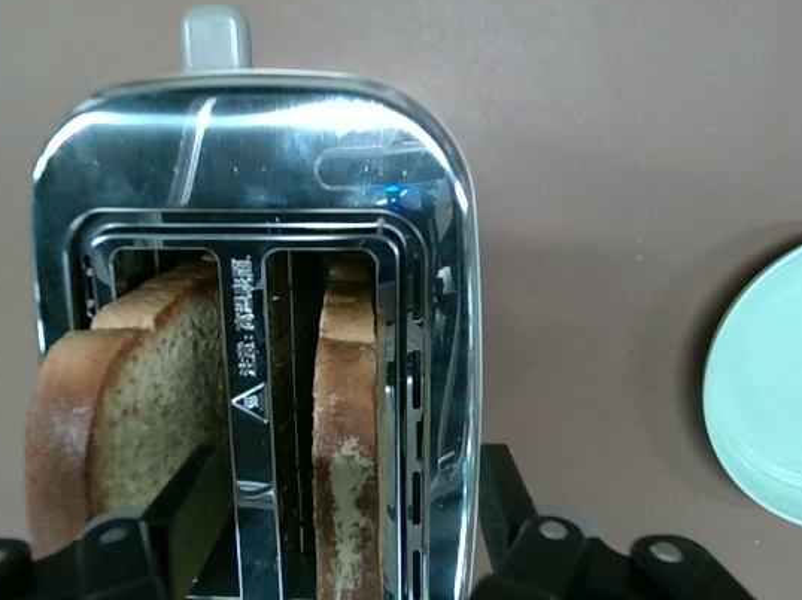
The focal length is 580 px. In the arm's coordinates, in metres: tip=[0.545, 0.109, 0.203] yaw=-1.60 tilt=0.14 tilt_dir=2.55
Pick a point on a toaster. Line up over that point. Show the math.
Toaster: pixel (257, 168)
Going straight down, the gripper lands at: (351, 467)
Offset right in the picture ~ -0.030 m
Offset up in the picture ~ 0.083 m
Picture right, in the arm's axes = (cos(yaw), sin(yaw)) = (cos(-1.60), sin(-1.60)) = (-0.029, -1.000)
Picture up, in the arm's axes = (-sin(yaw), cos(yaw)) = (1.000, -0.029)
Move = offset right * picture right + offset up * picture up = -0.030 * (-0.029, -1.000) + 0.083 * (1.000, -0.029) = (0.084, 0.028) m
Target = tip + move = (0.545, 0.109) + (0.084, 0.028) = (0.629, 0.137) m
Distance to move = sqrt(0.084**2 + 0.028**2) = 0.089 m
Lined up to begin with (within 0.02 m)? 0.089 >= 0.02, so no
